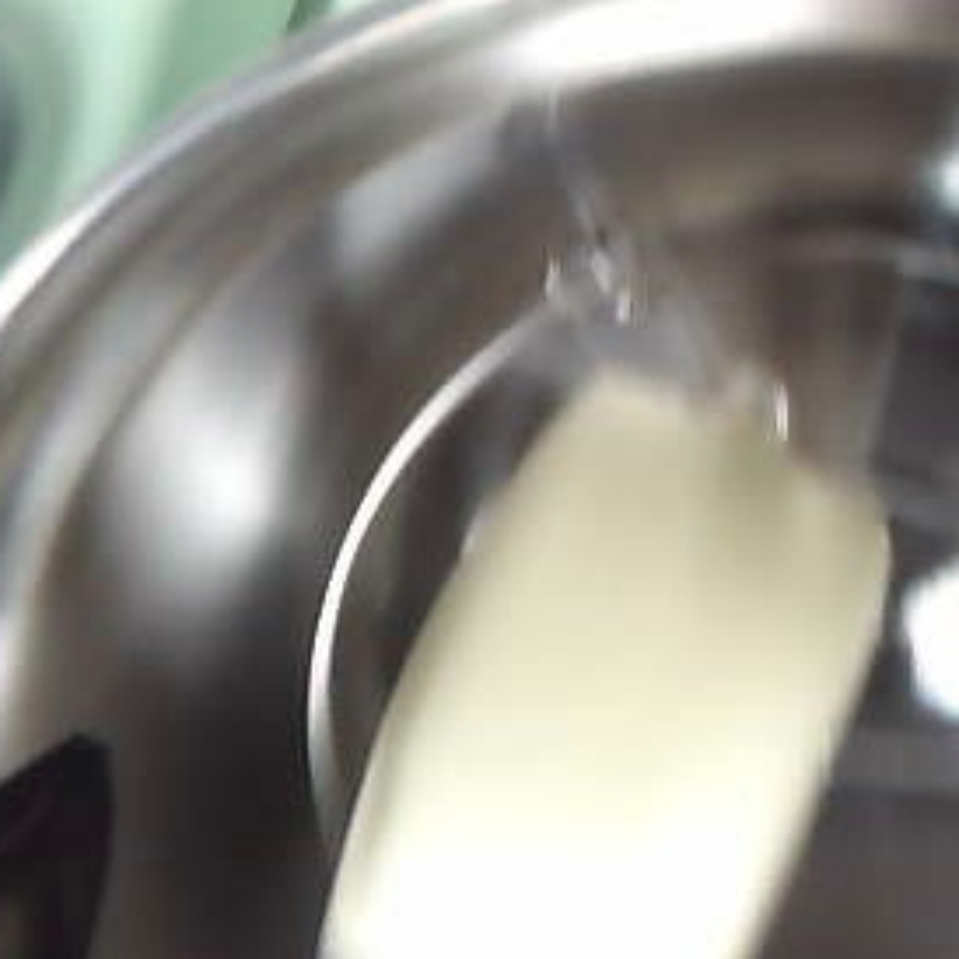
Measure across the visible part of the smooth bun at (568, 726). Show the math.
True size ≈ 3.4 cm
Edge pixels: (411, 653), (804, 836)
Size in pixels = √((804 − 411)² + (836 − 653)²) = 434 px
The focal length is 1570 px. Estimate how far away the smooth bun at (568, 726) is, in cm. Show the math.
Depth = focal length × true size ÷ size in pixels = 1570 × 3.4 ÷ 434 = 12.3 cm
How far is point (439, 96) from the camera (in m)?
0.111
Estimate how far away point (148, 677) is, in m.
0.135
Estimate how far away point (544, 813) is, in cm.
11.9
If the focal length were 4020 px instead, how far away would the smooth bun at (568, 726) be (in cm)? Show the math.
Depth = focal length × true size ÷ size in pixels = 4020 × 3.4 ÷ 434 = 31.5 cm
